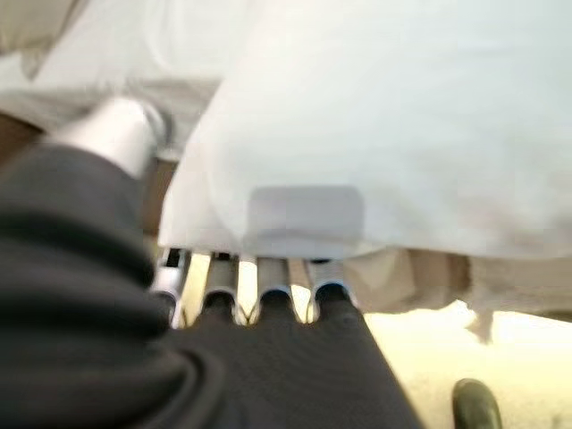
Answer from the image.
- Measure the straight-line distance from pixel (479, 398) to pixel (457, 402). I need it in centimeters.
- 3.1 cm.
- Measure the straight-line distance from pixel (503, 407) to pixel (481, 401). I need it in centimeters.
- 3.2 cm.
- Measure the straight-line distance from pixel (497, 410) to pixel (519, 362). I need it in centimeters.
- 7.8 cm.
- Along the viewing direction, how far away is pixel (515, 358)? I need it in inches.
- 16.9 in.
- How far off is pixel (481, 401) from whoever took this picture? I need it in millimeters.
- 412 mm.
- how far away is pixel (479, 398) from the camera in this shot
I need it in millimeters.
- 414 mm.
